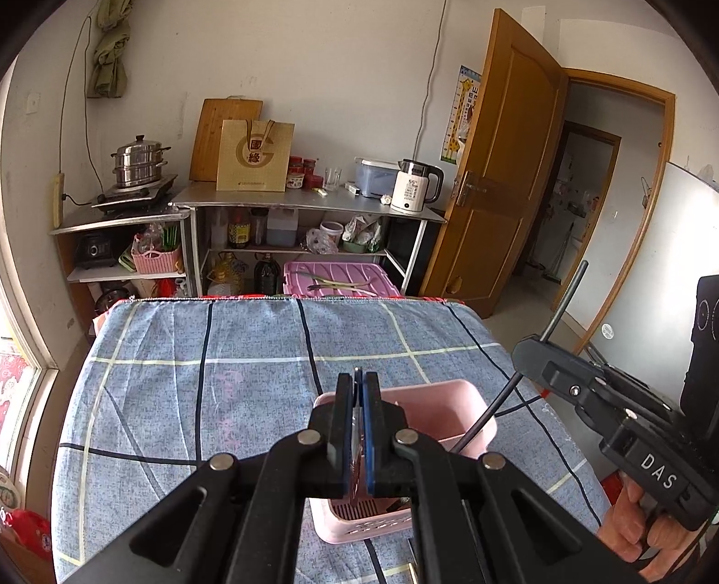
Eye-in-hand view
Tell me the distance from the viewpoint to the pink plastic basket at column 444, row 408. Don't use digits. twenty-five centimetres
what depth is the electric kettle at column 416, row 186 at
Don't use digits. one hundred fifteen centimetres
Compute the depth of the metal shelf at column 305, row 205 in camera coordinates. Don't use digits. one hundred five centimetres
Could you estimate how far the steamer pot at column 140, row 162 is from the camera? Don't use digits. eighty-two centimetres
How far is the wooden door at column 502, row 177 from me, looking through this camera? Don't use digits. one hundred twenty-nine centimetres
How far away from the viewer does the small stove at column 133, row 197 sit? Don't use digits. seventy-nine centimetres
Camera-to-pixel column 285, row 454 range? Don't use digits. seven centimetres
